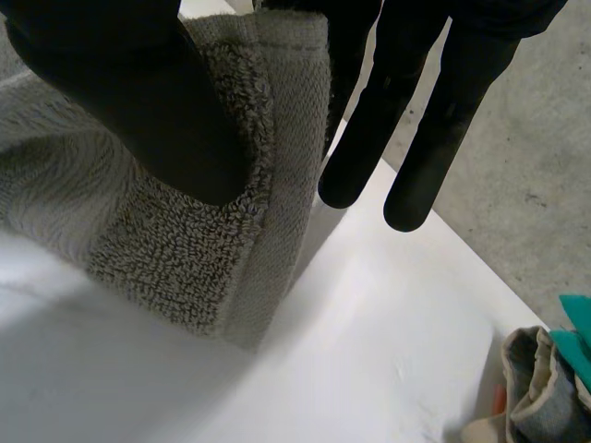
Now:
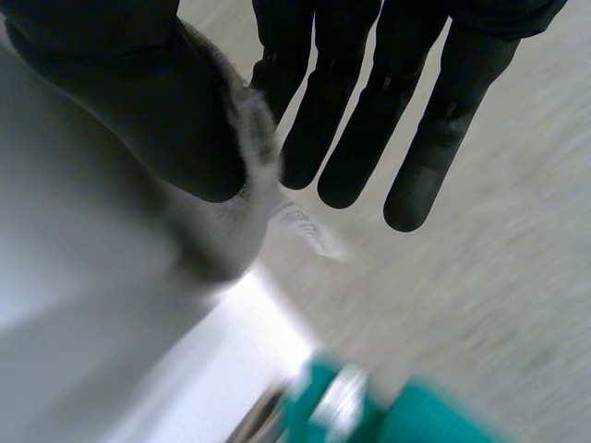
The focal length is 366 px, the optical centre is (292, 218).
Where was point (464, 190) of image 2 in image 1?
out of view
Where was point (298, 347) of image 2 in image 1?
[503, 300]
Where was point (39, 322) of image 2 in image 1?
[302, 270]
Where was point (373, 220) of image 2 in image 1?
[583, 149]
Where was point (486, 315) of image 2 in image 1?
out of view
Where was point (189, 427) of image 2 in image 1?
[446, 375]
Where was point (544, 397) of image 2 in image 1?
out of view
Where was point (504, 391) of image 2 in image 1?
out of view
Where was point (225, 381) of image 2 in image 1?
[457, 331]
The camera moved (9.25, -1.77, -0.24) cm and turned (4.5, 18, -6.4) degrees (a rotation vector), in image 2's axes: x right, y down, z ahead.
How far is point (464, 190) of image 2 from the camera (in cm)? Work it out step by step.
Match in image 1: out of view, so can't triangulate
Depth ≈ 52.4 cm
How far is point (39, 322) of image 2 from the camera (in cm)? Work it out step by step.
Match in image 1: (302, 270)
Lens distortion: small
Without the rotation = (302, 270) rotated by (-4.5, -18, 6.4) degrees = (175, 297)
Disparity in x = 175 - 39 = 136 px
Pixels from centre = 175 - 292 = -117 px
Depth = (focal length × move right - pixels from centre × move ahead) / disparity = (366 × 9.25 - (-117) × (-0.24)) / 136 = (3385.5 - 28.08) / 136 = 3357.42 / 136 = 24.7 cm
